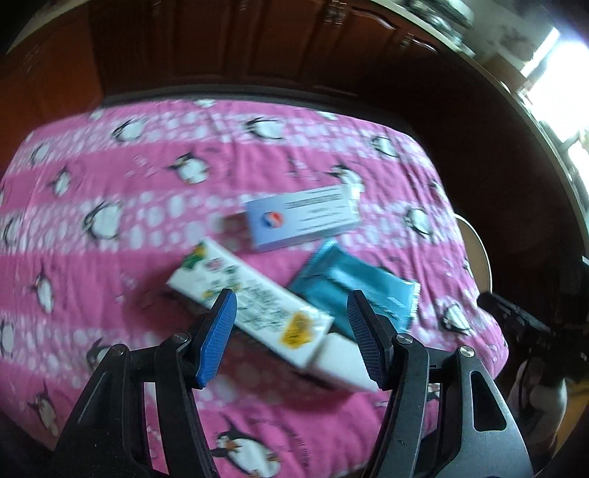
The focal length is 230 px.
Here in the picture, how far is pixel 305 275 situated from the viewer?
20.0cm

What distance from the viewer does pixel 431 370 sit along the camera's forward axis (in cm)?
6.1

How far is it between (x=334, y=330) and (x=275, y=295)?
0.056 metres

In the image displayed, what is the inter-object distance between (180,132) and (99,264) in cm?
18.3

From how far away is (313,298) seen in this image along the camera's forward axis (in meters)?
0.177

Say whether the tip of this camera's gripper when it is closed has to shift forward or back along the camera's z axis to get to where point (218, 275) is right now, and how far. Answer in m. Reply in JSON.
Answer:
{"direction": "forward", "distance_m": 0.025}

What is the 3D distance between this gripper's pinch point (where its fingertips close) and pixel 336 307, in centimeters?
5.8

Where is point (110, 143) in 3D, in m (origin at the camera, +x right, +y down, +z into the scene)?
(-0.237, -0.128, 0.207)

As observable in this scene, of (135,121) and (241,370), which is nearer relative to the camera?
(241,370)

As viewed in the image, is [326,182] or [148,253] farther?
[326,182]

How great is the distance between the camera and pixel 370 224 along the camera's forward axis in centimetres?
25.6

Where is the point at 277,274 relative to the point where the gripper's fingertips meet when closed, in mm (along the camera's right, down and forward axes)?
(-12, -4, 75)

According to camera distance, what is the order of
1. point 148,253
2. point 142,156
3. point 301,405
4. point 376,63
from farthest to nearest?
point 376,63
point 142,156
point 148,253
point 301,405

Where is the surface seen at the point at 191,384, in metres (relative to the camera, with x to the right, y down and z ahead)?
(-0.034, 0.048, 0.060)

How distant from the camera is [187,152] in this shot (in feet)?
0.756

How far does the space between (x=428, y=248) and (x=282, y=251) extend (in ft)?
0.654

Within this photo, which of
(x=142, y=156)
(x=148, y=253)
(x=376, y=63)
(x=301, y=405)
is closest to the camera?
(x=301, y=405)

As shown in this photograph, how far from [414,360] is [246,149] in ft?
0.858

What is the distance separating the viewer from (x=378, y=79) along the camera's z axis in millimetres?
1025

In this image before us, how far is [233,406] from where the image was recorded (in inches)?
5.61

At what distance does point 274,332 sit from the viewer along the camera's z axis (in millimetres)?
150

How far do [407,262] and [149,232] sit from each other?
283 millimetres

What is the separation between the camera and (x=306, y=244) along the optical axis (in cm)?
22.5

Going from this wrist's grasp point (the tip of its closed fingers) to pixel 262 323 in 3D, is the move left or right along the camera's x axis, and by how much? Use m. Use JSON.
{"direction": "left", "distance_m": 0.020}

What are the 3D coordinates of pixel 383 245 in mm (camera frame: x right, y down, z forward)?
(107, 5, 249)

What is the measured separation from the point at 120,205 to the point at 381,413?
320mm

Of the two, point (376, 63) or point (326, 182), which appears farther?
point (376, 63)
